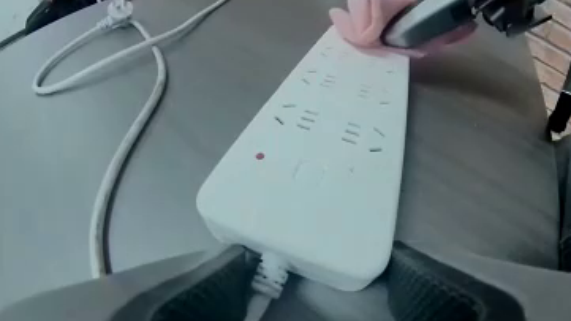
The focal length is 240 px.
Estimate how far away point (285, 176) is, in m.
0.10
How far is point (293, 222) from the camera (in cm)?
8.8
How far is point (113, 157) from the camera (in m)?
0.13
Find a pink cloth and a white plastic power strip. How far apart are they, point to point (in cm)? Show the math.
Pink cloth: at (367, 16), depth ≈ 18.1 cm
White plastic power strip: at (304, 190), depth ≈ 9.7 cm
Offset in the image plane ≈ 12.6 cm
Depth offset = 18.1 − 9.7 = 8.4 cm
Distance = √(offset in the image plane² + depth offset²) = √(12.6² + 8.4²) = 15.1 cm
